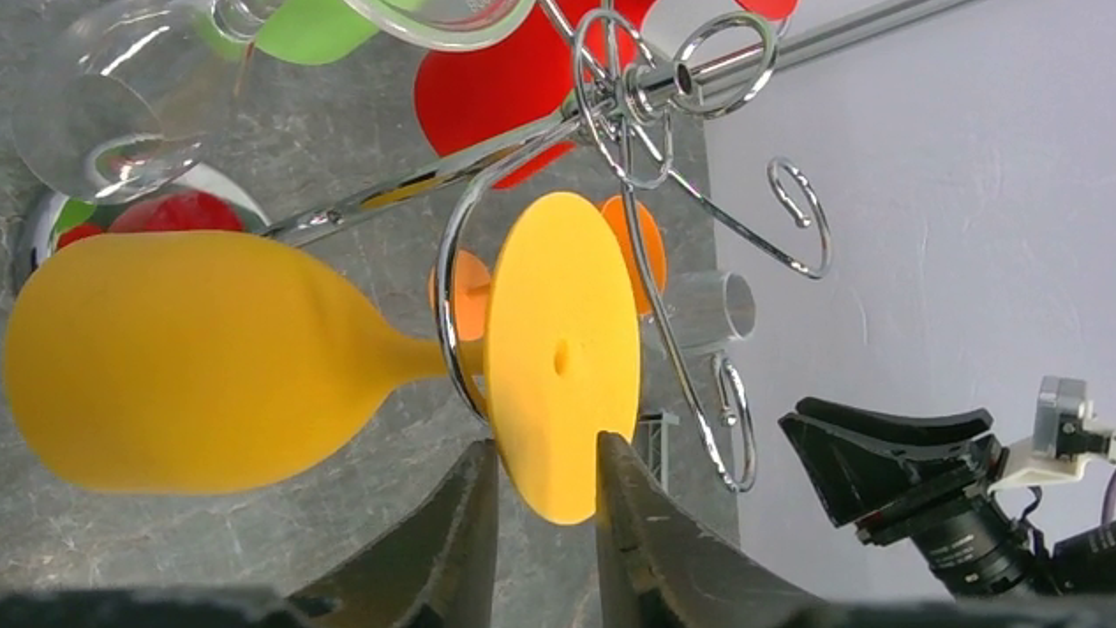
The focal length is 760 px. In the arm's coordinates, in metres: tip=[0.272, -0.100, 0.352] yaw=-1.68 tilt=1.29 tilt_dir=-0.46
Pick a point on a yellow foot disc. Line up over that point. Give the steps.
Yellow foot disc: pixel (563, 351)
Going straight down, the gripper lands at: (279, 469)
Error right in the picture ≈ 0.020 m
Error up in the picture ≈ 0.024 m
Picture right, in the arm's axes = (cos(yaw), sin(yaw)) = (cos(-1.68), sin(-1.68)) = (-0.109, -0.994)
Picture up, in the arm's axes = (-sin(yaw), cos(yaw)) = (0.994, -0.109)
Move = error right × picture right + error up × picture up = 0.020 × (-0.109, -0.994) + 0.024 × (0.994, -0.109) = (0.022, -0.022) m
Goal = tip + move = (0.272, -0.100) + (0.022, -0.022) = (0.294, -0.122) m
Distance to move = √(0.022² + (-0.022)²) = 0.031 m
Lined up already (within 0.02 m)? 0.031 ≥ 0.02, so no
